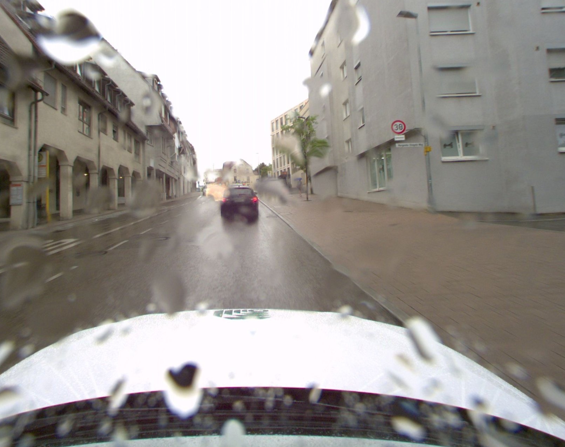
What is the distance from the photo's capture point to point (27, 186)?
1258cm

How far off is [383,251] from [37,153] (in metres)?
14.6

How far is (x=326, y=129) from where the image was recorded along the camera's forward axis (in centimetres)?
2812

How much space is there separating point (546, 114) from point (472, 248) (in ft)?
33.0

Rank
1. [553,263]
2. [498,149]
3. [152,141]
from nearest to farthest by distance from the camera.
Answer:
1. [553,263]
2. [498,149]
3. [152,141]

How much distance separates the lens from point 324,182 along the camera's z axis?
31160 mm

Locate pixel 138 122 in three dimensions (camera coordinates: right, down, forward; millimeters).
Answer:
(-13819, -9468, 30014)

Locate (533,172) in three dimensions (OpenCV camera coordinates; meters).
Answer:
(9.23, -2.00, 13.98)

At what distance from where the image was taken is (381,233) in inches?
396

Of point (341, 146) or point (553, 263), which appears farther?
point (341, 146)

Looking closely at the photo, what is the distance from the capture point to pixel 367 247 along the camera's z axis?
8.05 meters

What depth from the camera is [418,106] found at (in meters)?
14.7

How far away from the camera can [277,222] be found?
537 inches

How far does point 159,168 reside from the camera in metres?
33.3

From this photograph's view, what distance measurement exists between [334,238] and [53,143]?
13.8 metres

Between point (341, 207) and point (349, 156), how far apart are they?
270 inches

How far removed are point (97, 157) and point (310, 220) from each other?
14.6m

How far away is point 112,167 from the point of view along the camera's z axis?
22.3 metres

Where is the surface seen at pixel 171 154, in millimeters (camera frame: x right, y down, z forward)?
(-13189, -7937, 37875)

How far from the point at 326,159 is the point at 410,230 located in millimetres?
19088

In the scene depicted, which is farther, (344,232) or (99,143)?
(99,143)

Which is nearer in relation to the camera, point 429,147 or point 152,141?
point 429,147

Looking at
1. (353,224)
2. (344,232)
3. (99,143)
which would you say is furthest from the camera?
(99,143)
